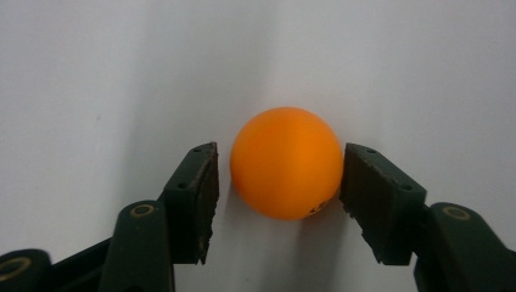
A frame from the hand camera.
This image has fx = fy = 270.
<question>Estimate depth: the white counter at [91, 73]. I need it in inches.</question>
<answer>I'd say 5.5 inches.</answer>
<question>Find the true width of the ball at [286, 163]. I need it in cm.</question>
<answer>I'd put it at 3.6 centimetres.</answer>
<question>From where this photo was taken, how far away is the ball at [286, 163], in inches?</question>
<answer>Around 2.9 inches.</answer>
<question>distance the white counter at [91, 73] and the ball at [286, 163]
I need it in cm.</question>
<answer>Approximately 12.4 centimetres.</answer>
